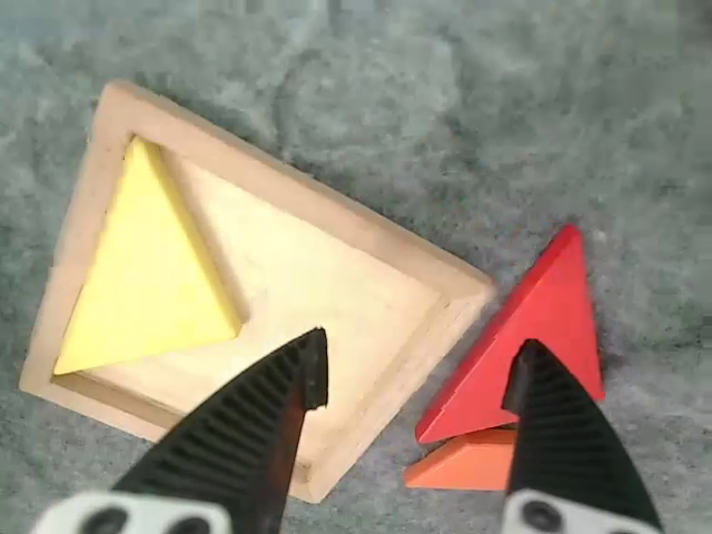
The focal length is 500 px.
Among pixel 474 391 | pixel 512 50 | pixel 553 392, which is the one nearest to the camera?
pixel 553 392

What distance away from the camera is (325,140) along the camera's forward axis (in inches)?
5.70

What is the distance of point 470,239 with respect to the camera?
15.9 cm

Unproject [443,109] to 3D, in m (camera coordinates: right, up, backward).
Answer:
(0.026, 0.042, -0.140)

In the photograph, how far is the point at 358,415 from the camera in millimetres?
185

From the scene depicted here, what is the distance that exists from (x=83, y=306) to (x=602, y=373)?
0.179 m

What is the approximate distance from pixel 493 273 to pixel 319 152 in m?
0.068

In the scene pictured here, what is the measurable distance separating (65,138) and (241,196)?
0.173 ft

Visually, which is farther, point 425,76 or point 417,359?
point 417,359

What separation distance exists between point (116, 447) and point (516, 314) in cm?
16.8

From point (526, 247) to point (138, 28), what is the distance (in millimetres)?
127

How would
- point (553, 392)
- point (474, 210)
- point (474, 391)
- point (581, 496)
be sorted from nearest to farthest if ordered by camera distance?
point (581, 496) → point (553, 392) → point (474, 210) → point (474, 391)

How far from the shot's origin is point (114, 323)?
167mm

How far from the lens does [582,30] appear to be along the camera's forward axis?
129 mm

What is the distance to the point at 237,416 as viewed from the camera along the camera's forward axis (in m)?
0.094

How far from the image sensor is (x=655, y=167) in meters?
0.146

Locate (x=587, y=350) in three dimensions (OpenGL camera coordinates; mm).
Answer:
(78, -30, -167)

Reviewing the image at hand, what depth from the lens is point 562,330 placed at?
0.164 meters

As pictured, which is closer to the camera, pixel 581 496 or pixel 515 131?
pixel 581 496

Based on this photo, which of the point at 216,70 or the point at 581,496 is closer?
the point at 581,496

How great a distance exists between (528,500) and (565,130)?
103 millimetres

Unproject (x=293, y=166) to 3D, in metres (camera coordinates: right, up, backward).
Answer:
(-0.017, 0.028, -0.149)

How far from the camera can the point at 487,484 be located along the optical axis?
0.200m
